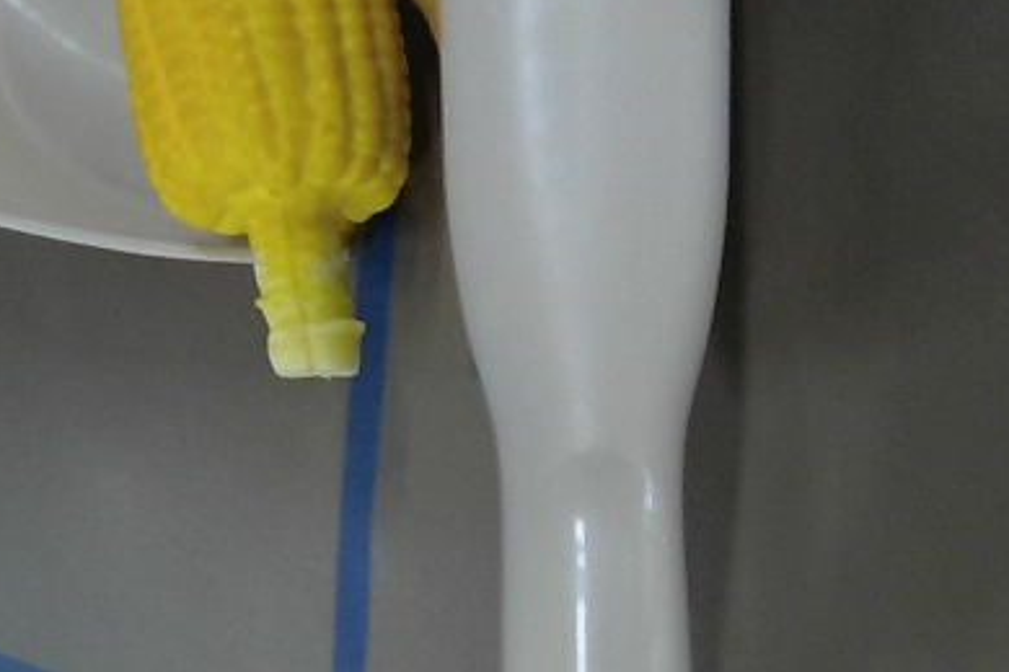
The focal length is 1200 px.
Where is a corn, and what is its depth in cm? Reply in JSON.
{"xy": [257, 19], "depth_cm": 21.5}
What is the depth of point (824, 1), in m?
0.194
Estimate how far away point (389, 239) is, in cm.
25.3
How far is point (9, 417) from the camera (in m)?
0.346
